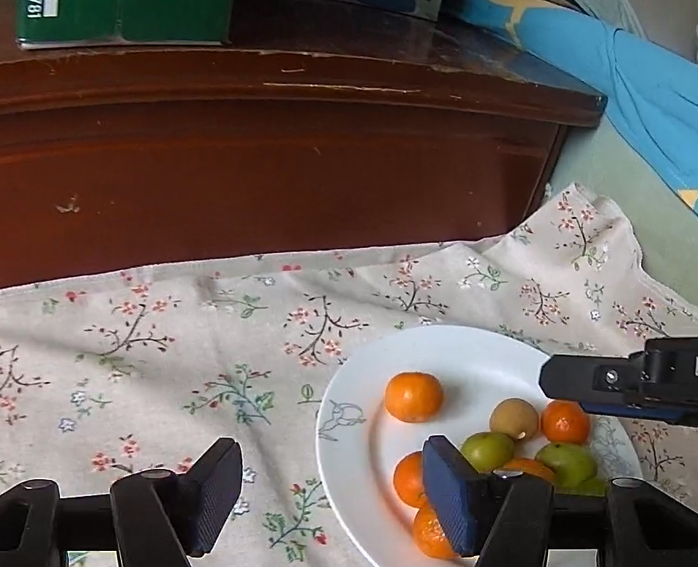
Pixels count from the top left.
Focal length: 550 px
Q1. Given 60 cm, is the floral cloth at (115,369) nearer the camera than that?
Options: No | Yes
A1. Yes

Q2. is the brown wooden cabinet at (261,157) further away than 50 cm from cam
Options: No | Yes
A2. No

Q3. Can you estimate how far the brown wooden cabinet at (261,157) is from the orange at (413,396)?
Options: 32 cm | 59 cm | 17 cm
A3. 17 cm

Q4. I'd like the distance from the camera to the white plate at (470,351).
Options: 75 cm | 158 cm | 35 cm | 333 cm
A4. 35 cm

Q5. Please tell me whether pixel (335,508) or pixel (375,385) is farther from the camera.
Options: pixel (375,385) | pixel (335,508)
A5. pixel (375,385)

